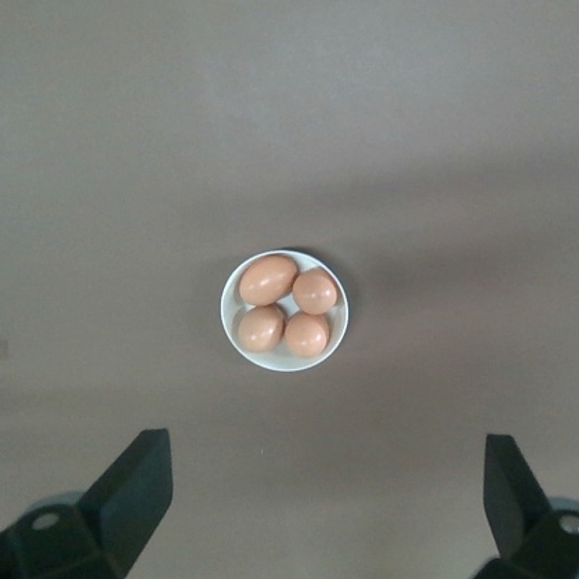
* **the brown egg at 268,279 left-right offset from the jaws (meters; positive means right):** -0.079
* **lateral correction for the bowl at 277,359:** left
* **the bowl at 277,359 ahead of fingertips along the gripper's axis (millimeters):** 348
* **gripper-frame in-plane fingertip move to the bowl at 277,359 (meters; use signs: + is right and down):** [-0.074, 0.087]
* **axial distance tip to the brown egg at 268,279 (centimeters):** 34.0
